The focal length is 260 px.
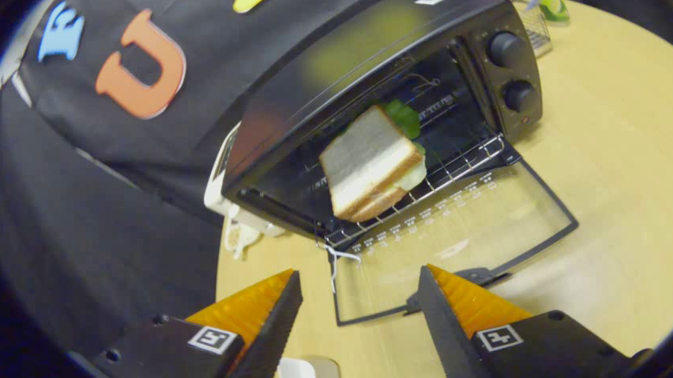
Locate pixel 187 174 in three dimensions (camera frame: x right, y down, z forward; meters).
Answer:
(-0.473, -0.043, 0.711)

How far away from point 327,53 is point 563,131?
1.031 feet

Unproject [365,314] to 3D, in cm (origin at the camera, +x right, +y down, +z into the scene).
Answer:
(3.2, 17.7, 27.6)

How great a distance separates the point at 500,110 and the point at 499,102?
1.1 cm

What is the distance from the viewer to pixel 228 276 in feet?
1.646

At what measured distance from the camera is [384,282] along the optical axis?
288 mm

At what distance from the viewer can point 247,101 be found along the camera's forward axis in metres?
0.586

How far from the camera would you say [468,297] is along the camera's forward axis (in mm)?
94

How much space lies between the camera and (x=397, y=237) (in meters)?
0.311

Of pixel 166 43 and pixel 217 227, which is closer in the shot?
pixel 166 43

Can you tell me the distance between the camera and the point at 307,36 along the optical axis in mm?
493

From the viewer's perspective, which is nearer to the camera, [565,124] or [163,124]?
[565,124]

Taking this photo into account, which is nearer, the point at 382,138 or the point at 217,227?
the point at 382,138

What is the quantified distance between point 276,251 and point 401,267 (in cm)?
25.2

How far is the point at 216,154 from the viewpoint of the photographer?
2.221 feet

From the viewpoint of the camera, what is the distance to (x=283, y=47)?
1.660 feet

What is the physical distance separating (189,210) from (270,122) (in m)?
0.743

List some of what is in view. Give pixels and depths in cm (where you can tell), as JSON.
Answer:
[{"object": "small wire basket", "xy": [538, 29]}, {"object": "toaster oven", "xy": [354, 81], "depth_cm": 17.8}, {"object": "wire rack", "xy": [437, 181]}]
